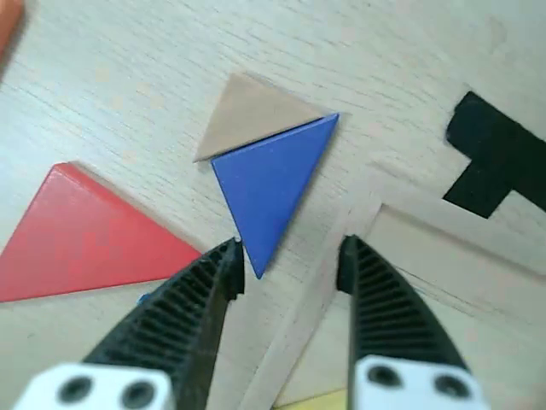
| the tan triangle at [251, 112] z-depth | 0.140 meters |
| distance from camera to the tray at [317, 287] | 0.150 meters |
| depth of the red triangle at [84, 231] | 0.150 meters |
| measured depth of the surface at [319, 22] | 0.136 meters |
